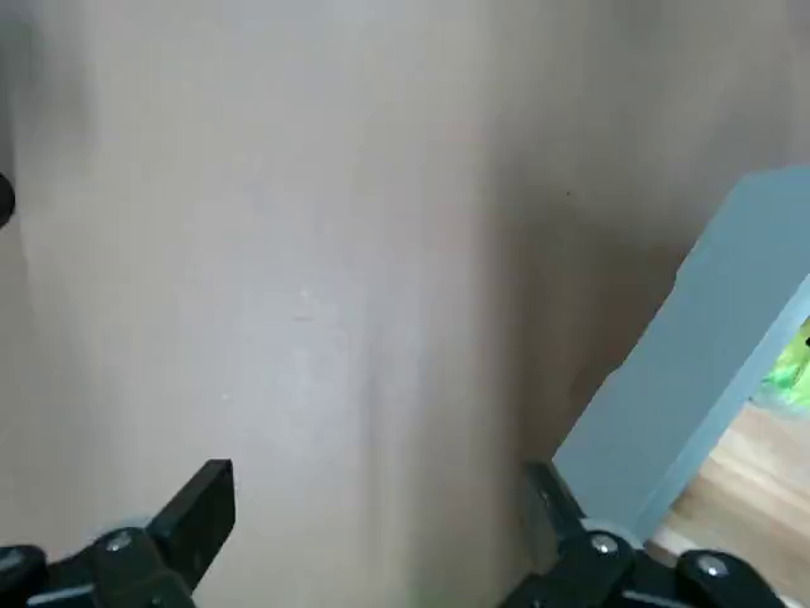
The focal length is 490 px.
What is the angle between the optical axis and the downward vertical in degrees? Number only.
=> 8
